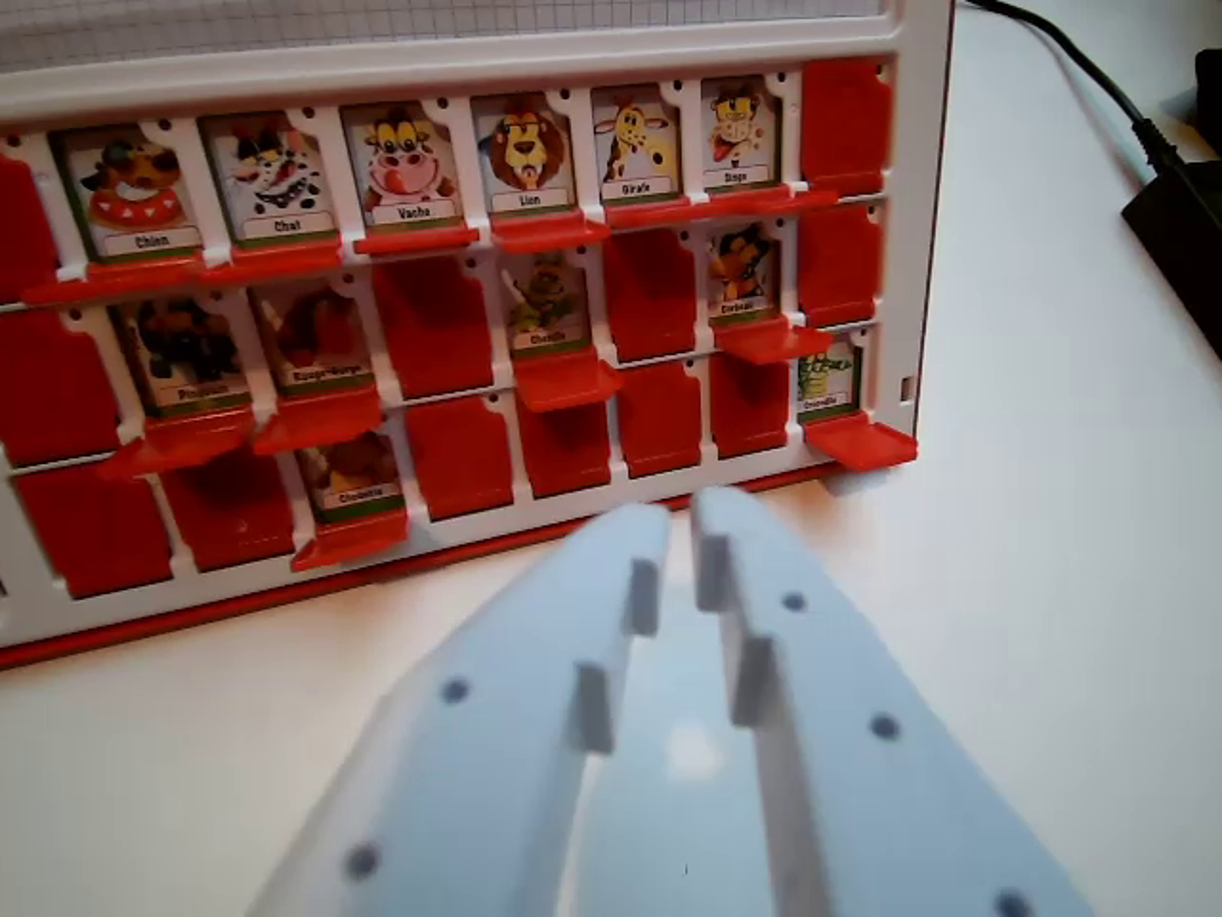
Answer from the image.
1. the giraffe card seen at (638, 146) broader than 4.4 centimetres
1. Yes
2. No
2
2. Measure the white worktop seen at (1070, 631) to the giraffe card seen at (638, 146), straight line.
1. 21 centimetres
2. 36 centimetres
1
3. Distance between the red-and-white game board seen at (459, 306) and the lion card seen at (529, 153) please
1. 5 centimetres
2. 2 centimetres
1
